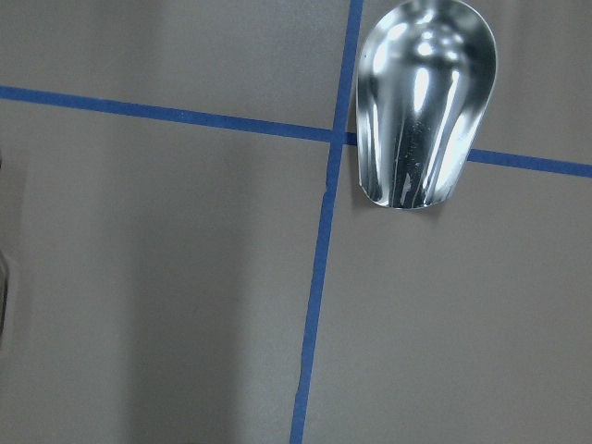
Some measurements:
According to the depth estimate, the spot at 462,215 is 338 millimetres from the camera.
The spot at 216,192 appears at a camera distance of 336 millimetres.
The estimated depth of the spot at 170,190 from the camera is 336 millimetres.
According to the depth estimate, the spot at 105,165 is 335 millimetres from the camera.
